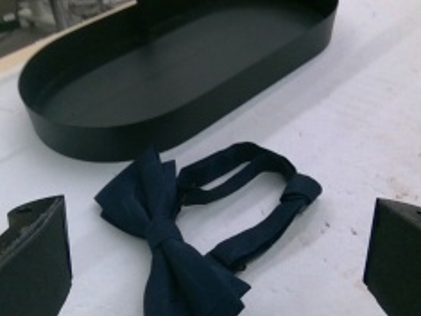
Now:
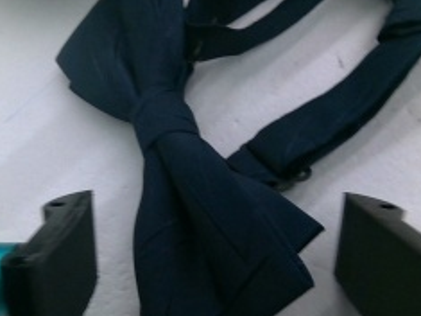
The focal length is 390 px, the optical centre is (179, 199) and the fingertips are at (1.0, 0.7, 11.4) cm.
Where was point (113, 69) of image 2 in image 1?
[133, 205]
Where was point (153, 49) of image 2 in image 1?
[160, 196]
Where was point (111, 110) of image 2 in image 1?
[131, 228]
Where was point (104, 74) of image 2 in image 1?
[128, 208]
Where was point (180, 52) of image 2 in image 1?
[174, 199]
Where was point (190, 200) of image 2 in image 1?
[180, 274]
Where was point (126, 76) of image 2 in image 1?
[142, 209]
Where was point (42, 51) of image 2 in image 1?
[83, 193]
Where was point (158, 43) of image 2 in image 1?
[162, 194]
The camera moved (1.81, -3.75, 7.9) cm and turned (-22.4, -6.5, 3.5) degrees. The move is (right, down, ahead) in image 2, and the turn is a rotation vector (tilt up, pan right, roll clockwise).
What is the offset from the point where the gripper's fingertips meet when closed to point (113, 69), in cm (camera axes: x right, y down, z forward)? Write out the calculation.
In image 1: (133, 205)
Lens distortion: small
Without the rotation = (133, 205) rotated by (22.4, 6.5, -3.5) degrees = (172, 47)
Parallax in x = 172 − 113 = 59 px
Pixels from centre = 172 − 179 = -7 px
Depth = (focal length × move right − pixels from centre × move ahead) / parallax = (390 × 1.81 − (-7) × 7.9) / 59 = (705.9 − (-55.3)) / 59 = 761.2 / 59 = 12.9 cm
Right of the camera = (x − centre x) × depth / focal length = (113 − 179) × 12.9 / 390 = -2.2 cm
Down from the camera = (y − centre y) × depth / focal length = (69 − 199) × 12.9 / 390 = -4.3 cm
Offset = (right, down, depth) − fingertips = (-2.2, -4.3, 12.9) − (1.0, 0.7, 11.4) = (-3.2, -5.0, 1.5) cm
Between the fingers? no
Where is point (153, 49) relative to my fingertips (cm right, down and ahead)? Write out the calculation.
In image 1: (160, 196)
Lens distortion: small
Without the rotation = (160, 196) rotated by (22.4, 6.5, -3.5) degrees = (200, 34)
Parallax in x = 200 − 153 = 47 px
Pixels from centre = 200 − 179 = 21 px
Depth = (focal length × move right − pixels from centre × move ahead) / parallax = (390 × 1.81 − 21 × 7.9) / 47 = (705.9 − 165.9) / 47 = 540 / 47 = 11.5 cm
Right of the camera = (x − centre x) × depth / focal length = (153 − 179) × 11.5 / 390 = -0.8 cm
Down from the camera = (y − centre y) × depth / focal length = (49 − 199) × 11.5 / 390 = -4.4 cm
Offset = (right, down, depth) − fingertips = (-0.8, -4.4, 11.5) − (1.0, 0.7, 11.4) = (-1.8, -5.1, 0.1) cm
Between the fingers? no
